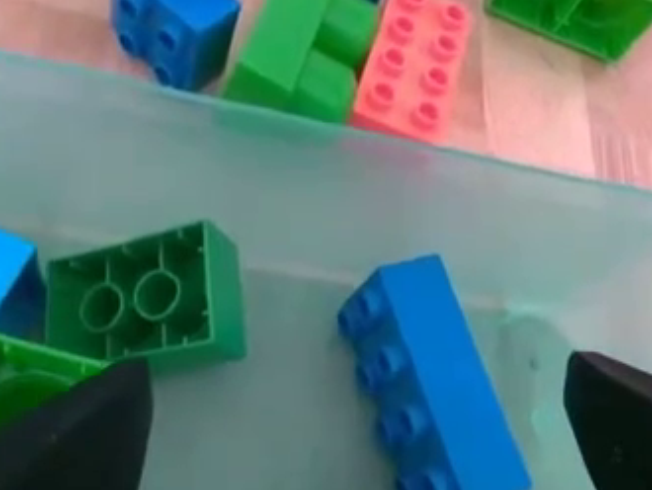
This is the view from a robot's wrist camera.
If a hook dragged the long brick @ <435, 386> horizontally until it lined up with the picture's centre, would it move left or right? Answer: left
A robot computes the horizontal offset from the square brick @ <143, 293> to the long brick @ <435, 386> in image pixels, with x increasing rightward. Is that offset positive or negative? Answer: positive
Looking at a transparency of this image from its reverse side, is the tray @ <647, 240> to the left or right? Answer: left
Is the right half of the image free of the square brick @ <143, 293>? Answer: yes
